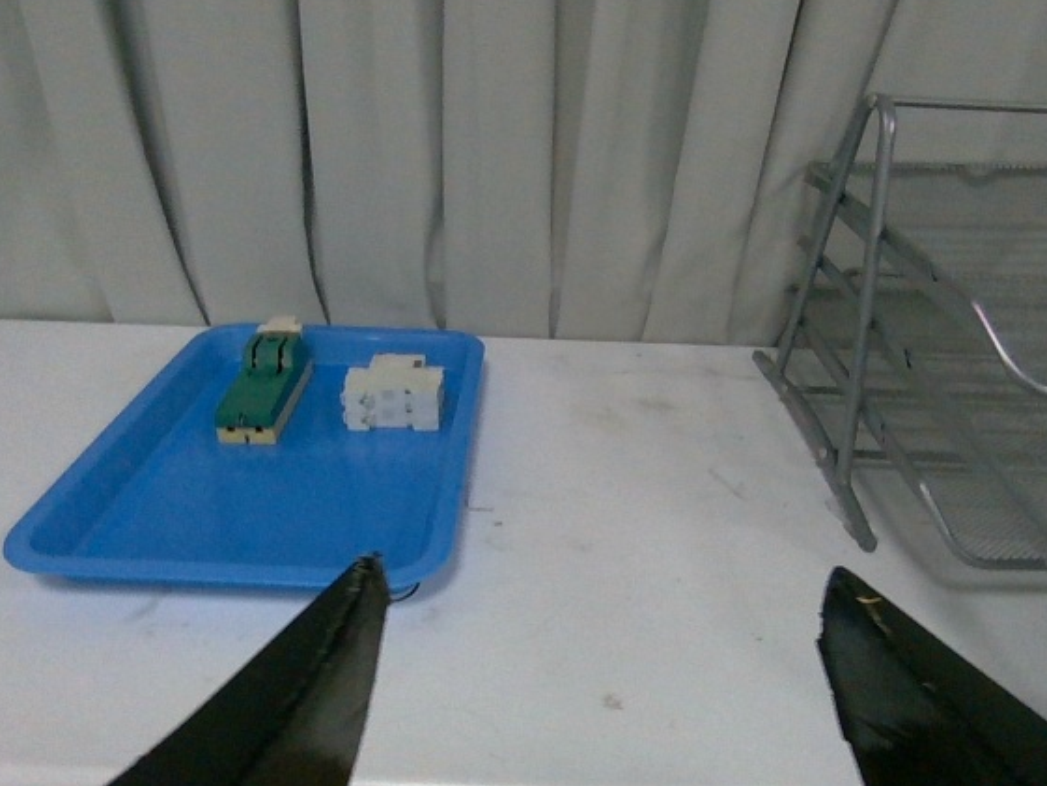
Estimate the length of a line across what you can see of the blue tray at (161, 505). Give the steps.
Real span ~ 25.8 cm
Edges: (85, 450), (468, 461)
Span in the image = sqrt((468 - 85)**2 + (461 - 450)**2) = 383 px
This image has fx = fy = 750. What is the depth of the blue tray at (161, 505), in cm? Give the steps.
Distance = focal length * real span / span in the image = 750 * 25.8 / 383 = 50.5 cm
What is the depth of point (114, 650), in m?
0.405
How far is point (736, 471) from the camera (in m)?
0.565
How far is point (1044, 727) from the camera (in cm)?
7.1
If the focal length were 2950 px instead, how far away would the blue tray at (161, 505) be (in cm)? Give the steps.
Distance = focal length * real span / span in the image = 2950 * 25.8 / 383 = 198.7 cm
